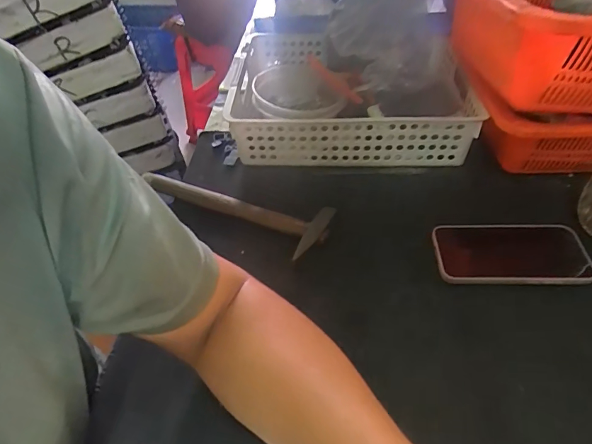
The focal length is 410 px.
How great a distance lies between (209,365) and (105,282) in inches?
4.78

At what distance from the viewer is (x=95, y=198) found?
0.22 metres

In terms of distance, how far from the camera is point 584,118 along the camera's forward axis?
0.46 meters

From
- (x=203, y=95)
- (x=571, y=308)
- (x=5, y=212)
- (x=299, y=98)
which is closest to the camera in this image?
(x=5, y=212)

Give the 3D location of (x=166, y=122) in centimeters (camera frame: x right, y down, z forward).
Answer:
(-44.3, -33.9, 140.3)

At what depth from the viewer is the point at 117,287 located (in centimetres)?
24.5

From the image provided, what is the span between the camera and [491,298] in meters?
0.43

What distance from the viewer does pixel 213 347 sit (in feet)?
1.04

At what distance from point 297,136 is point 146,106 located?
0.89 metres

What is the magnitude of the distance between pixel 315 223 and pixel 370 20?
0.36 meters

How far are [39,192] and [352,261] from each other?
35.0 cm

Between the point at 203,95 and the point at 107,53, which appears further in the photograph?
the point at 203,95

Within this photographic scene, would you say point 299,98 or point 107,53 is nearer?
point 299,98

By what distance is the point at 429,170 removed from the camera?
22.62 inches

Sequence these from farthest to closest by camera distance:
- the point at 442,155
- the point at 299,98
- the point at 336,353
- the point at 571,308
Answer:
the point at 299,98
the point at 442,155
the point at 571,308
the point at 336,353

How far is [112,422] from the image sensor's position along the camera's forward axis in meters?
0.37

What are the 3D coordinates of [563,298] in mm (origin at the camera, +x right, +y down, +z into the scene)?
(279, 80, 430)

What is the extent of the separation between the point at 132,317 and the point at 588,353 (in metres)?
0.41

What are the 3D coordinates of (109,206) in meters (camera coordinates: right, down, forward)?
(-0.105, -0.009, 0.231)

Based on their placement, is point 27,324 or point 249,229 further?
point 249,229

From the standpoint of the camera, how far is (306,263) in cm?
47.3

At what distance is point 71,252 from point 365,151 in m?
0.42

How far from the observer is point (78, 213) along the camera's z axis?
214 mm
